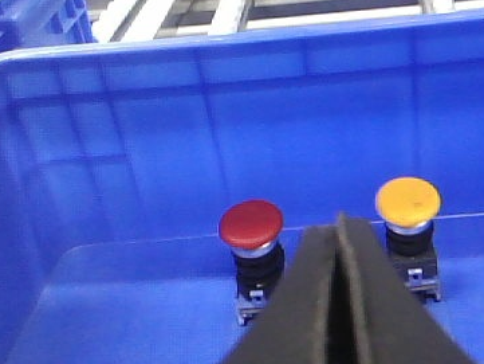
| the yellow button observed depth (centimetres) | 39.5 |
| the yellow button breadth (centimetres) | 3.8 |
